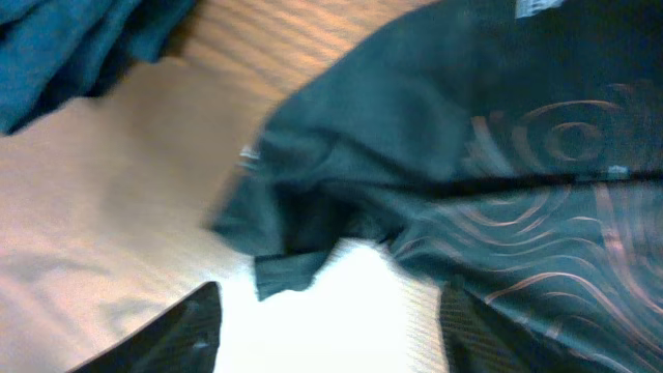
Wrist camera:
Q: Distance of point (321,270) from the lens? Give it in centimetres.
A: 24.8cm.
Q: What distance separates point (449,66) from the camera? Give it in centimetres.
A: 22.4cm.
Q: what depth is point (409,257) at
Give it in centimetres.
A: 23.6cm.
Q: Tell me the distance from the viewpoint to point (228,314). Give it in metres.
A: 0.262m.
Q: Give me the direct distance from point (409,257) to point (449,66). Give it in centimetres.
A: 13.3cm.
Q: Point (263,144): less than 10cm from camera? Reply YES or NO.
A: NO.
